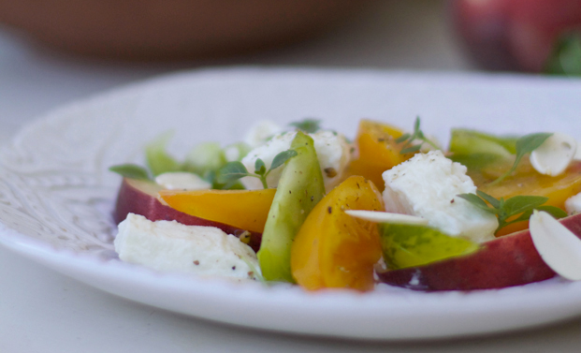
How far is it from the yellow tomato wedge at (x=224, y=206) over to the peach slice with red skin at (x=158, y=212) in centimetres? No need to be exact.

3 cm

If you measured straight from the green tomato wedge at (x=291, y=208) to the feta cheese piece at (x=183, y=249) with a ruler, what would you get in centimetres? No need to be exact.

3 cm

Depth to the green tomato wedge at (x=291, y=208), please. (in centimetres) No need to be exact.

25 cm

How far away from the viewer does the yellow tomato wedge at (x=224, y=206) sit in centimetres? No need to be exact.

26 cm

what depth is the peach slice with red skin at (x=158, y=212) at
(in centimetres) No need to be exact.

27 cm

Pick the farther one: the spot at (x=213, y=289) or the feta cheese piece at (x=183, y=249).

the feta cheese piece at (x=183, y=249)

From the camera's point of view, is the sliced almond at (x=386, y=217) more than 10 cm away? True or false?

true

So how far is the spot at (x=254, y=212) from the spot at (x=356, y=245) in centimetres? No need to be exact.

4 cm

